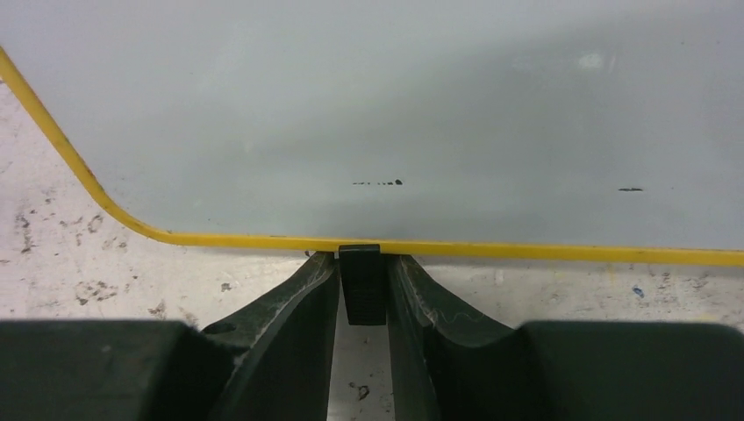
is the whiteboard at <523, 122> left of the jaws
(Y/N)
N

